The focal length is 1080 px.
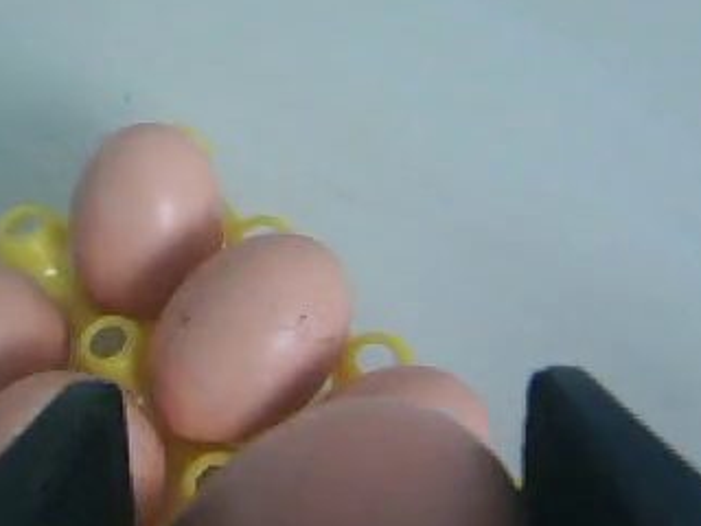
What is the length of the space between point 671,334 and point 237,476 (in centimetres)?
23.6

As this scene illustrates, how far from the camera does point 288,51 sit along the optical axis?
381 millimetres

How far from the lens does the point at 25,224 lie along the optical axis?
0.302 metres

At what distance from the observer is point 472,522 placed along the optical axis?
0.105m

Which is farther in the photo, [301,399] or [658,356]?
[658,356]

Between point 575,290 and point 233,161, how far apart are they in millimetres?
118

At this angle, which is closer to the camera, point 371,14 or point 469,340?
point 469,340

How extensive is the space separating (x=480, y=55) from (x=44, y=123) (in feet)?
0.505

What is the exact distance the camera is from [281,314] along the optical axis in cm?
25.1

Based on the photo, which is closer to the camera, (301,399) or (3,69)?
(301,399)

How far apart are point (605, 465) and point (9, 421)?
0.172 meters

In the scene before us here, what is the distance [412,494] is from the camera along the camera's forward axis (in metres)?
0.105

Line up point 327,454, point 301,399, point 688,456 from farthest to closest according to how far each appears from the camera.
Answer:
point 688,456 > point 301,399 > point 327,454

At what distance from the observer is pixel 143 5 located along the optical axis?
394mm

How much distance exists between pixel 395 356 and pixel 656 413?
8.4 centimetres

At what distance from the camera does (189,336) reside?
0.255 meters

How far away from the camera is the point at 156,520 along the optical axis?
255mm

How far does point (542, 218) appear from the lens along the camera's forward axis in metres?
0.342

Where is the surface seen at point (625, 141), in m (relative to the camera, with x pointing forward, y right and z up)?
(0.355, 0.090, 0.040)

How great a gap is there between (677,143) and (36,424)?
289 millimetres

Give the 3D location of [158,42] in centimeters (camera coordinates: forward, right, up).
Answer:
(38.5, -7.0, 8.0)

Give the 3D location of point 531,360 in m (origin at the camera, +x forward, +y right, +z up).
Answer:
(0.318, 0.052, -0.028)

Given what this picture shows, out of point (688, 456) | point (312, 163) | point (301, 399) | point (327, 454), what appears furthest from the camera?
point (312, 163)
